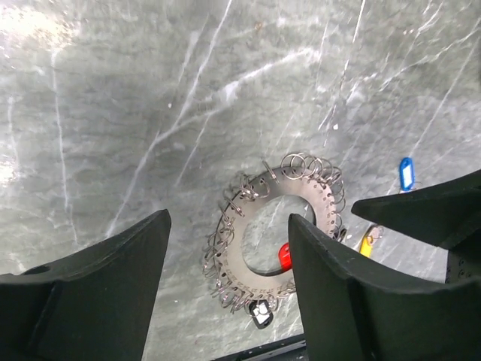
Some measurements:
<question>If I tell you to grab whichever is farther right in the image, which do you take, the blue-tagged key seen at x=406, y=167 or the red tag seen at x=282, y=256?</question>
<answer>The blue-tagged key</answer>
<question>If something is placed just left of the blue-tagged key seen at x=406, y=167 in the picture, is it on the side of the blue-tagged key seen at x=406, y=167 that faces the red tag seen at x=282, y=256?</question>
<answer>Yes</answer>
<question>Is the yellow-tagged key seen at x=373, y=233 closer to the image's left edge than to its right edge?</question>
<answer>No</answer>
